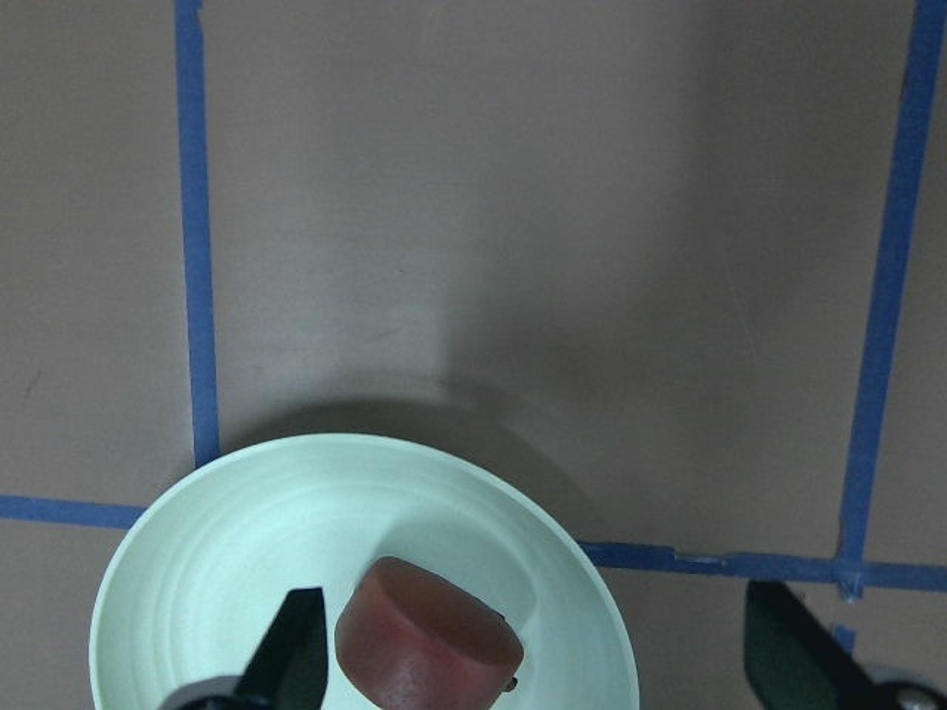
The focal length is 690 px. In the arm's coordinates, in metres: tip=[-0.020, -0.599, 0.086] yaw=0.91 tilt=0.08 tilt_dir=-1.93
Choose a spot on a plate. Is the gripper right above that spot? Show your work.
Plate: pixel (301, 511)
Where the gripper would land: (532, 506)
Offset right in the picture ~ -0.085 m
Offset up in the picture ~ -0.011 m
Picture right, in the arm's axes = (cos(yaw), sin(yaw)) = (cos(0.91), sin(0.91)) = (0.614, 0.790)
Picture up, in the arm's axes = (-sin(yaw), cos(yaw)) = (-0.790, 0.614)
Move = offset right * picture right + offset up * picture up = -0.085 * (0.614, 0.790) + (-0.011) * (-0.790, 0.614) = (-0.043, -0.074) m
Goal = tip + move = (-0.020, -0.599) + (-0.043, -0.074) = (-0.063, -0.673) m
Length of the move = sqrt((-0.043)**2 + (-0.074)**2) = 0.086 m
Lined up (within 0.02 m)? 0.086 >= 0.02, so no
